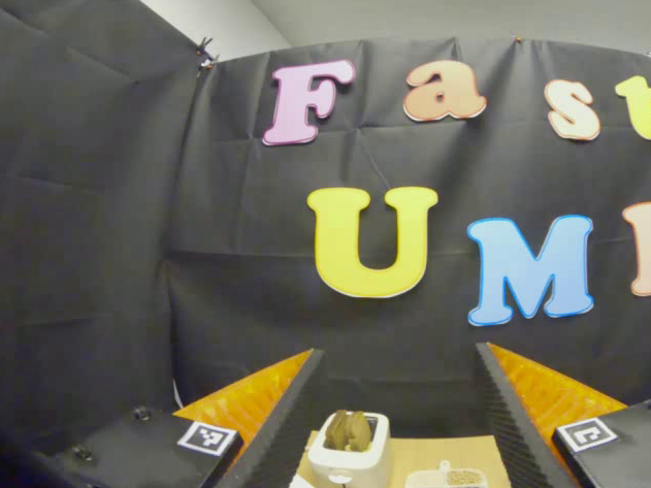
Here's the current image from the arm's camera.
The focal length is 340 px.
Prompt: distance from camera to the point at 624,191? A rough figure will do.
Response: about 63 centimeters

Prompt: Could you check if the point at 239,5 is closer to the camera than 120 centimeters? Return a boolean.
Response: false

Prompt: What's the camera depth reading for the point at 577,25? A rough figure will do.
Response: about 135 centimeters

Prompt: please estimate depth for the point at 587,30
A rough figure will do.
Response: about 134 centimeters

